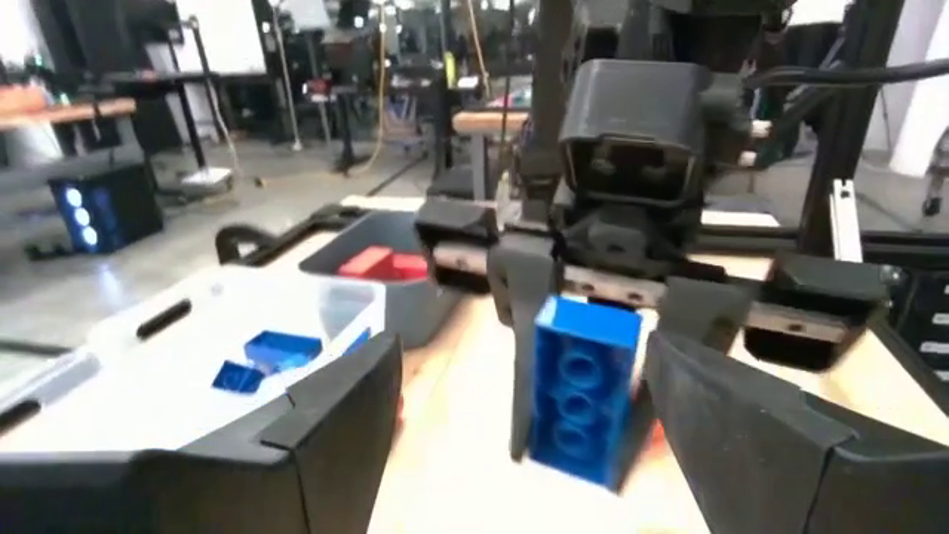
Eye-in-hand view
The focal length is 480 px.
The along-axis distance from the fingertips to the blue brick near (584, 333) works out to 1 inch.
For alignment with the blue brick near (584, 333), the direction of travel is right.
